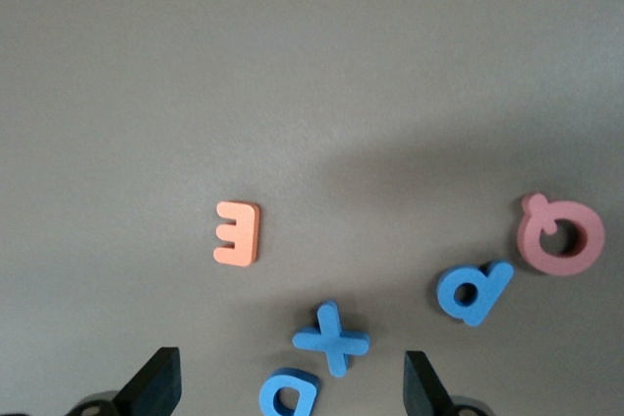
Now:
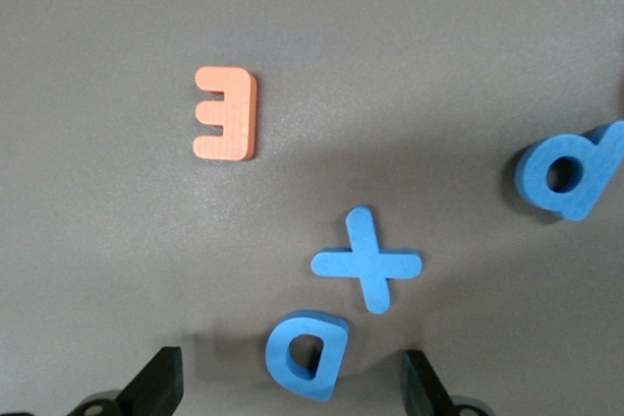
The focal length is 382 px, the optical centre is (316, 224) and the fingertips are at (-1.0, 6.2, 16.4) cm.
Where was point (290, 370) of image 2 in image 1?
[276, 410]
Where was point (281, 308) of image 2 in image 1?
[270, 368]
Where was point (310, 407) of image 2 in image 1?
out of view
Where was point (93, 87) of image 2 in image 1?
[143, 208]
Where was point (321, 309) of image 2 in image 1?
[299, 370]
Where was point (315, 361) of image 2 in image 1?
[294, 405]
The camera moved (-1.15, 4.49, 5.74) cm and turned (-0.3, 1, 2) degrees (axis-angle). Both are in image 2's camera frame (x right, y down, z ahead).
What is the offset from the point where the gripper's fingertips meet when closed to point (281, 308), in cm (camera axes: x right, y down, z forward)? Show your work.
In image 1: (270, 368)
Lens distortion: small
With the camera's turn undone = (270, 368) rotated by (0.3, -1, -2) degrees = (268, 368)
Parallax in y = 368 - 308 = 60 px
Pixels from centre = 368 - 224 = 144 px
Depth = (focal length * move down - pixels from centre * move ahead) / parallax = (382 * 4.49 - 144 * 5.74) / 60 = (1715.18 - 826.56) / 60 = 888.62 / 60 = 14.8 cm
Right of the camera = (x - centre x) * depth / focal length = (281 - 316) * 14.8 / 382 = -1.4 cm
Down from the camera = (y - centre y) * depth / focal length = (308 - 224) * 14.8 / 382 = 3.3 cm
From the fingertips = (right, down, depth) - fingertips = (-1.4, 3.3, 14.8) - (-1.0, 6.2, 16.4) = (-0.4, -2.9, -1.6) cm
Would closing now pinch that exact spot? no
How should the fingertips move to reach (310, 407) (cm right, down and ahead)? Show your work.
In image 1: out of view, so can't triangulate
Estimated depth ~ 15.1 cm
Right of the camera = (x - centre x) * depth / focal length = (310 - 316) * 15.1 / 382 = -0.2 cm
Down from the camera = (y - centre y) * depth / focal length = (407 - 224) * 15.1 / 382 = 7.2 cm
From the fingertips = (right, down, depth) - fingertips = (-0.2, 7.2, 15.1) - (-1.0, 6.2, 16.4) = (0.8, 1.0, -1.3) cm
Would closing now pinch that exact spot? yes
